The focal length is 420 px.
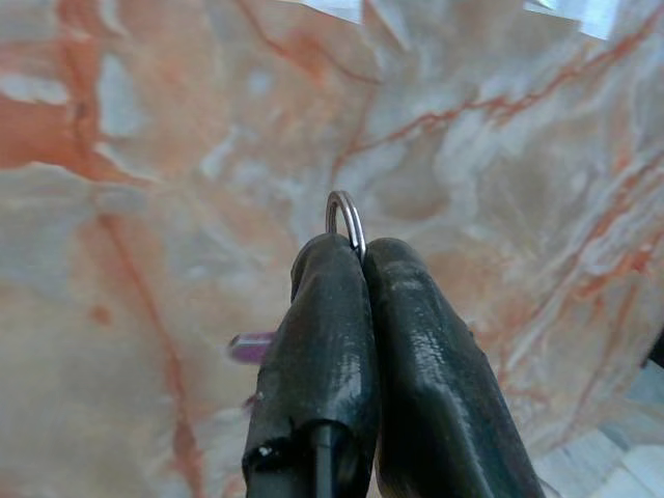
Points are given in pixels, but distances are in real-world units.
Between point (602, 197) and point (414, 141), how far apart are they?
0.25 metres

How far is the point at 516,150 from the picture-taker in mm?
306

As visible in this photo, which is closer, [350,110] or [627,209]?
[350,110]

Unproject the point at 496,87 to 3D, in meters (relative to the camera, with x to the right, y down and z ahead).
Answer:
(0.106, -0.101, 0.267)

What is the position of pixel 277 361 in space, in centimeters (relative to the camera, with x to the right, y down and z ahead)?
(-0.8, 1.6, 5.9)

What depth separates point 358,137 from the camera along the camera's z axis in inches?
9.38

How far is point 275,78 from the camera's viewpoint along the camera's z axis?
0.659 ft

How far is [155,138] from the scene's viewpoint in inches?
7.45

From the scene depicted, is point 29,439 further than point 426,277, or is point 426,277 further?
point 29,439

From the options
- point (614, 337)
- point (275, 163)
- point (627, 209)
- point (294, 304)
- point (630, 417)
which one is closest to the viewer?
point (294, 304)

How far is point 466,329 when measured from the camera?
6.7 centimetres

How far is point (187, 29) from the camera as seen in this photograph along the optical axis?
0.572ft

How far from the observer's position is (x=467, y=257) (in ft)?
1.12

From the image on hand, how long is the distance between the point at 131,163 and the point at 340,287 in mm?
159

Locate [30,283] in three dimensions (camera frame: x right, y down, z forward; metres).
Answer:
(-0.140, 0.018, 0.195)

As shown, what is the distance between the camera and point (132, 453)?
0.891 ft

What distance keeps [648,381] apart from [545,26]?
79.8cm

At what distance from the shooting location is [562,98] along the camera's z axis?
301 millimetres

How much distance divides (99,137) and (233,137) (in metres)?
0.06

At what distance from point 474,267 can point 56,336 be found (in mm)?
296

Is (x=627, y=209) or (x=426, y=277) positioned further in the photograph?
(x=627, y=209)

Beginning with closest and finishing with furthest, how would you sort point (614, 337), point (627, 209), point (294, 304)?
point (294, 304), point (627, 209), point (614, 337)
